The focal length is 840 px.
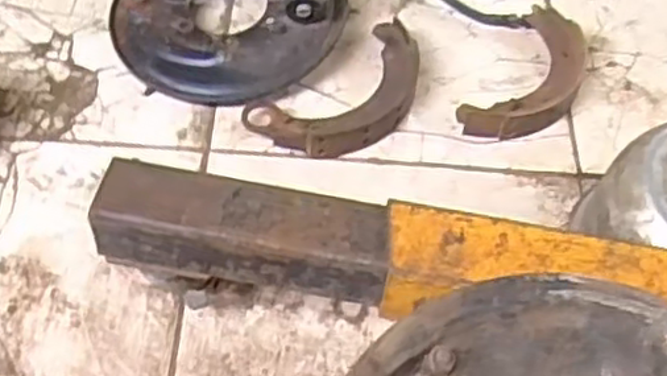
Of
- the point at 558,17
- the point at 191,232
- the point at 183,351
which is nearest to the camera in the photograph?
the point at 191,232

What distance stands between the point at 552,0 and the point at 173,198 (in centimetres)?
61.9

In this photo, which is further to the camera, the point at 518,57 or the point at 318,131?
the point at 518,57

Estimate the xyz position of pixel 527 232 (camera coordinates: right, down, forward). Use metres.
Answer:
(0.152, 0.035, 0.655)

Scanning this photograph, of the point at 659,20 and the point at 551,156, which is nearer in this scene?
the point at 551,156

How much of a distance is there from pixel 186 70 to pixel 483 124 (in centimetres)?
32.8

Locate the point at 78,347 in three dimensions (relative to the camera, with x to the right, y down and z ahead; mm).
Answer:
(-228, 143, 753)

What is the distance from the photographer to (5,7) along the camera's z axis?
3.267ft

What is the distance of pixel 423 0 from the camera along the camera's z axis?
1.045m

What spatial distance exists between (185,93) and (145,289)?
238 mm

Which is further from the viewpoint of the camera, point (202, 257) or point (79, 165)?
point (79, 165)

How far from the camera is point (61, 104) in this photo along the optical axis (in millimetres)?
917

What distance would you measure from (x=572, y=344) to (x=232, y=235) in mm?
293

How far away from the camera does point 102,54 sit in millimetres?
957

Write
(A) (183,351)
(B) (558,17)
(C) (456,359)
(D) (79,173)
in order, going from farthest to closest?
1. (B) (558,17)
2. (D) (79,173)
3. (A) (183,351)
4. (C) (456,359)

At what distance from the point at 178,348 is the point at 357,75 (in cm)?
37.7

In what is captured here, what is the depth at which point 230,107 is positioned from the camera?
0.915 m

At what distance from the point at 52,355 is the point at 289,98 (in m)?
0.371

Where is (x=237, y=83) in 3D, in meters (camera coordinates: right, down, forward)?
(-0.103, -0.112, 0.910)

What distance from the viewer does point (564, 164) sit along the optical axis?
0.905 metres

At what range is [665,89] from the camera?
986 millimetres

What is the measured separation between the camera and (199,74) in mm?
918

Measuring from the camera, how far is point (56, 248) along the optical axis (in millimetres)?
810
